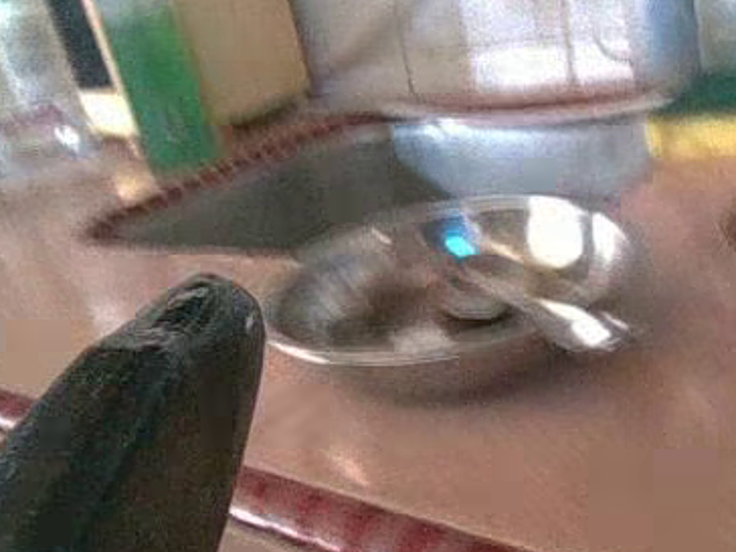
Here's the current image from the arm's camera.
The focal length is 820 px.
> Checking: how far is the point at (603, 148) from my camera right now?
0.638m
> Please report the distance between the lens and the point at (209, 217).
0.718m
> Give an estimate of the distance between the point at (302, 102) and the point at (209, 217).
0.243m
> What's the camera depth reading for the point at (409, 85)?
0.858m
> Depth of the point at (680, 492) from the viewer?
0.199m
> which is deeper the point at (164, 518) or the point at (302, 102)
the point at (302, 102)
